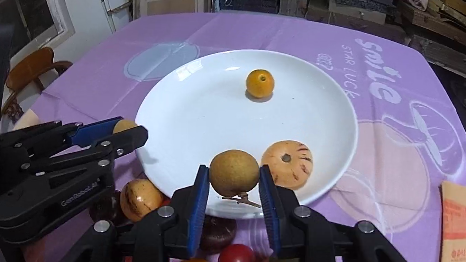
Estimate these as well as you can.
For which would a laser rangefinder at the camera measure a shorter light flight time: the small orange fruit seen at (259, 83) or the striped pale fruit seen at (287, 164)?
The striped pale fruit
To bring the camera into contact with one of the small orange fruit seen at (259, 83) or the striped pale fruit seen at (287, 164), which needs more travel?
The small orange fruit
